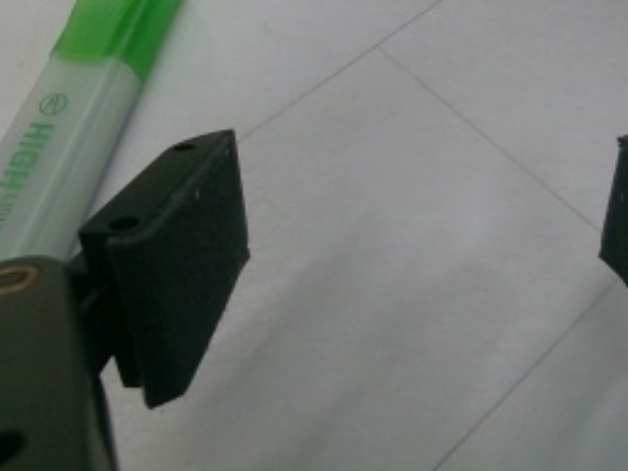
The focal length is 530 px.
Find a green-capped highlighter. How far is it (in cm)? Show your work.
Position in the image: (28, 204)
Endpoints: (2, 141), (92, 192)
Size in the image = √((92 - 2)² + (192 - 141)²) = 103 px
Real size ≈ 2.4 cm
Distance = focal length × real size / size in the image = 530 × 2.4 / 103 = 12.3 cm
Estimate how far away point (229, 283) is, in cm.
10.0
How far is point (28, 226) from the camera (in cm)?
12.0
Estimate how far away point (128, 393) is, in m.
0.114
